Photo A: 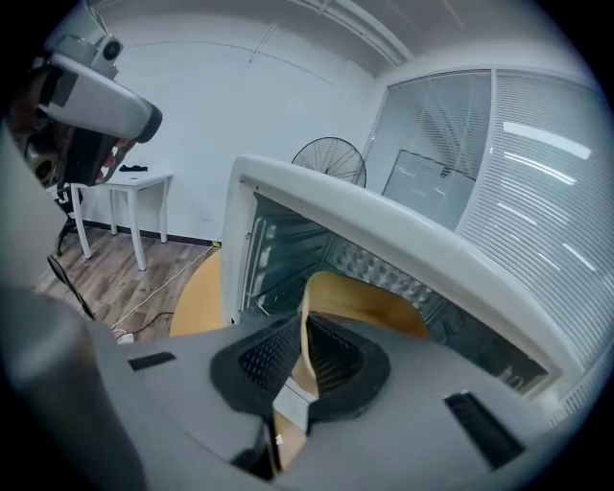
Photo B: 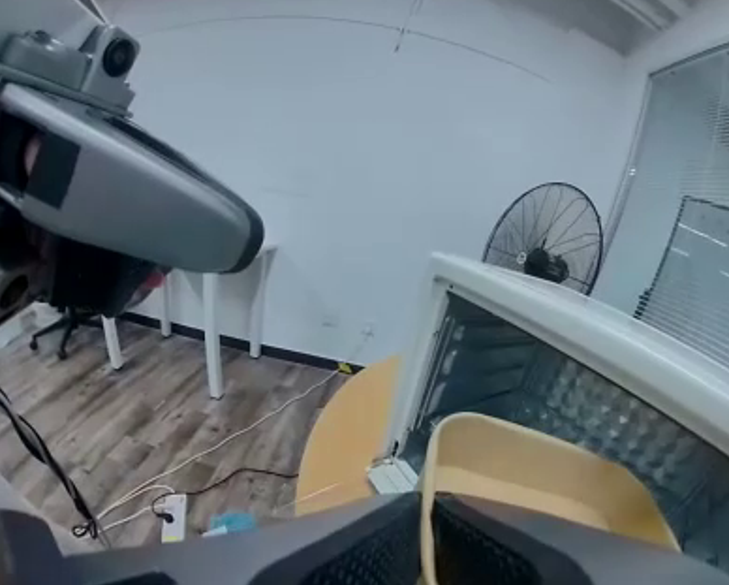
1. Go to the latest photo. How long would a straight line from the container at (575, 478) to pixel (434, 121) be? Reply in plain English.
They're about 181.9 cm apart.
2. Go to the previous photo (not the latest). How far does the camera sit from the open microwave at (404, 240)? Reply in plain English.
Depth: 6.0 cm.
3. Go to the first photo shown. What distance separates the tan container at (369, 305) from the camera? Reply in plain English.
17.5 cm.
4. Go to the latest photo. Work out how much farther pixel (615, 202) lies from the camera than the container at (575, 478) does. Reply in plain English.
Something like 106.8 cm.
